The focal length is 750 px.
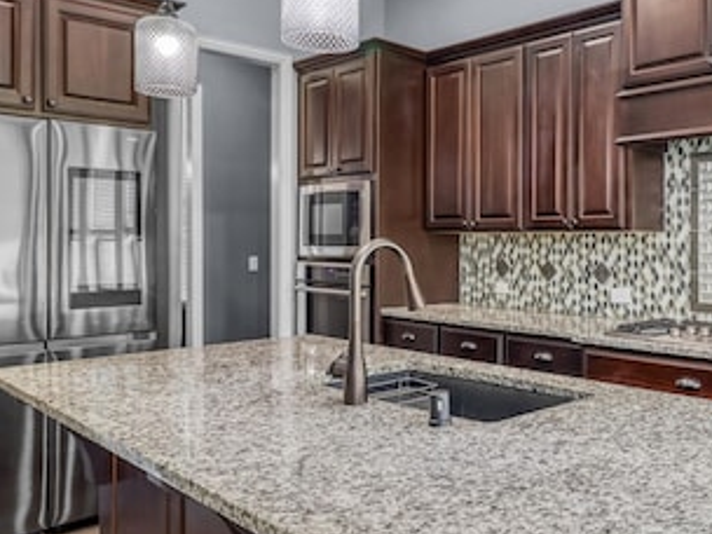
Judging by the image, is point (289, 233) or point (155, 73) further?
point (289, 233)

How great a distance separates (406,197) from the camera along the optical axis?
4.21 m

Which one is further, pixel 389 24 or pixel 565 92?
pixel 389 24

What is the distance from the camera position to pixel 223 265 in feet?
18.7

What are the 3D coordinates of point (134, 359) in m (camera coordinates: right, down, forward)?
(-0.67, 0.29, 2.49)

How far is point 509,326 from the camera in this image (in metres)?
3.37

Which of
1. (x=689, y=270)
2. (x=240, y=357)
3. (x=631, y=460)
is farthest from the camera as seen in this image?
(x=689, y=270)

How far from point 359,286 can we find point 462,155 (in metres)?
2.48

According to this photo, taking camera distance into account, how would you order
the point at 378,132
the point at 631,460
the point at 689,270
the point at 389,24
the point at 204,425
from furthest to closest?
the point at 389,24 → the point at 378,132 → the point at 689,270 → the point at 204,425 → the point at 631,460

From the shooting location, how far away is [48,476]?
11.4ft

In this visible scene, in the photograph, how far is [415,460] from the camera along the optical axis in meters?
1.30

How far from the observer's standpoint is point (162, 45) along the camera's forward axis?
8.21 ft

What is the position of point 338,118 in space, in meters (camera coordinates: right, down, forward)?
(-0.08, -0.85, 4.34)

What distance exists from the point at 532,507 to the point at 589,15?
9.48ft

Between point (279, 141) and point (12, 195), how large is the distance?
5.70 feet

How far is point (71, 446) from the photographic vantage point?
11.7 ft

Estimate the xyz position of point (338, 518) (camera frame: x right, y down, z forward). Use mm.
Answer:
(-18, 341, 1043)

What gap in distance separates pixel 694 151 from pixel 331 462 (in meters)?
2.65

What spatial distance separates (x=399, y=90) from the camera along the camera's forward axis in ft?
13.7

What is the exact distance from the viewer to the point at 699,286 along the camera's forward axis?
3254 millimetres

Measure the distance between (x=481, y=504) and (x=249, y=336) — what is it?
4841mm

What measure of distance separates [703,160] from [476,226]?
122 centimetres

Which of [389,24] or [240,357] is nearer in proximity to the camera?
[240,357]
